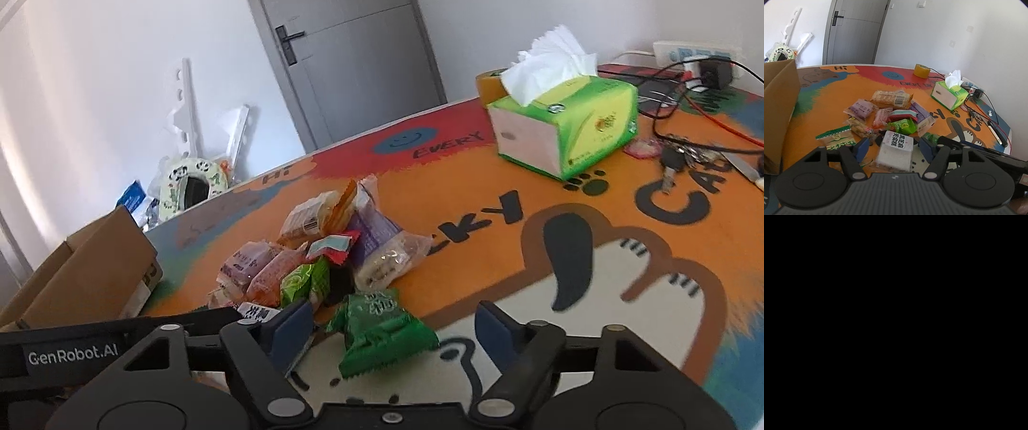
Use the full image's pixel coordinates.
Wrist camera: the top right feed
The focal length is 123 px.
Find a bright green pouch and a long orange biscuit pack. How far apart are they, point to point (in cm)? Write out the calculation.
Bright green pouch: at (904, 126), depth ~ 21.3 cm
Long orange biscuit pack: at (891, 98), depth ~ 26.5 cm
Gap in the image plane ~ 5.9 cm
Depth gap = 26.5 - 21.3 = 5.2 cm
Straight-line distance = sqrt(gap in the image plane**2 + depth gap**2) = sqrt(5.9**2 + 5.2**2) = 7.9 cm
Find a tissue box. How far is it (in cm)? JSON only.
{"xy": [949, 94], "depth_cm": 36.1}
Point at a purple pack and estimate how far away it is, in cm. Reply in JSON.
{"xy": [860, 110], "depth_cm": 23.1}
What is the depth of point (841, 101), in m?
0.275
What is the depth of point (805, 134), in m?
0.171
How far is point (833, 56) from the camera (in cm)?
156.2
